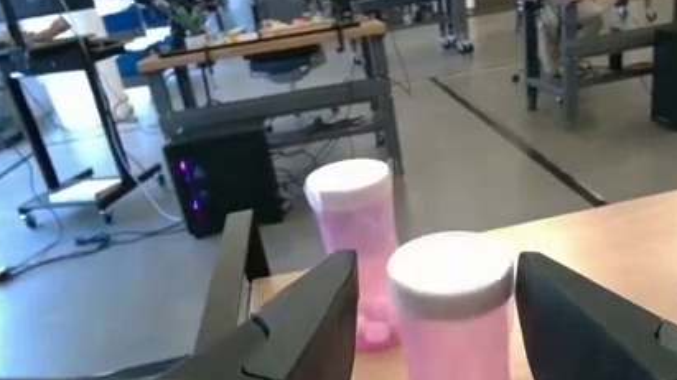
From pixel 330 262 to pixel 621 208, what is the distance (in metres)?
0.19

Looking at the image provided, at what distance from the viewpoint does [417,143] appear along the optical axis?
3209 millimetres

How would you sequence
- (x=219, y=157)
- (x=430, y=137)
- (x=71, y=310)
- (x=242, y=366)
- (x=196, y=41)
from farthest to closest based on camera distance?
(x=430, y=137) → (x=196, y=41) → (x=219, y=157) → (x=71, y=310) → (x=242, y=366)

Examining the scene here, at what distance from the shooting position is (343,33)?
258.8 centimetres

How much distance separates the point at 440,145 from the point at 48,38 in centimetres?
210.6

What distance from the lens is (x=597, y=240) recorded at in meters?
0.21

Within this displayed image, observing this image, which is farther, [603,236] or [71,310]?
[71,310]

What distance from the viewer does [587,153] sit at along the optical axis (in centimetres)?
261.8

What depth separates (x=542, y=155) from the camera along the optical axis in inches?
106.31

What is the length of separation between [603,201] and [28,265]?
2.67 meters

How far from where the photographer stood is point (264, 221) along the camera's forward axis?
267.4 centimetres

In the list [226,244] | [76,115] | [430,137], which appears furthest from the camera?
[76,115]

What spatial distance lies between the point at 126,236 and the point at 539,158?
215.6 cm

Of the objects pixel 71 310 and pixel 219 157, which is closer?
pixel 71 310

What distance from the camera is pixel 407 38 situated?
506.1 centimetres

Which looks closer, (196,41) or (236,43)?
(236,43)

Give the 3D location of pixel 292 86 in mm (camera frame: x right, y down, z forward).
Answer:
(-274, -643, 3349)

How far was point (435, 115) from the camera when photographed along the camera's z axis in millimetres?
3657

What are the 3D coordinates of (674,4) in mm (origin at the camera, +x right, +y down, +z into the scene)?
(2043, -1135, 3005)

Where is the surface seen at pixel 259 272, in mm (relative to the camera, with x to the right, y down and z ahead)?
(-33, 36, 238)

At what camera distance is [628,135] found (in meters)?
2.71

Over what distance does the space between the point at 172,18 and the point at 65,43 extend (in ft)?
1.66
